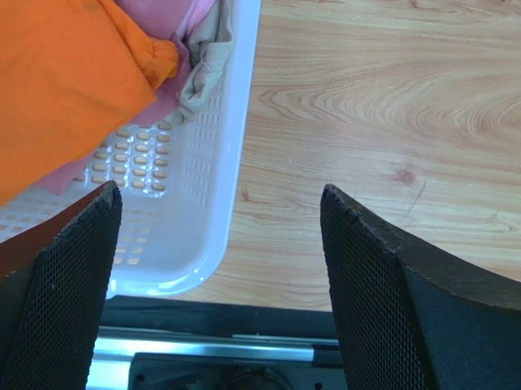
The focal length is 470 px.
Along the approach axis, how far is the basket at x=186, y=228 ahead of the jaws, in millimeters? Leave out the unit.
69

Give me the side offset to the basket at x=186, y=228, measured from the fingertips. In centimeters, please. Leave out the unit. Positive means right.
-2.2

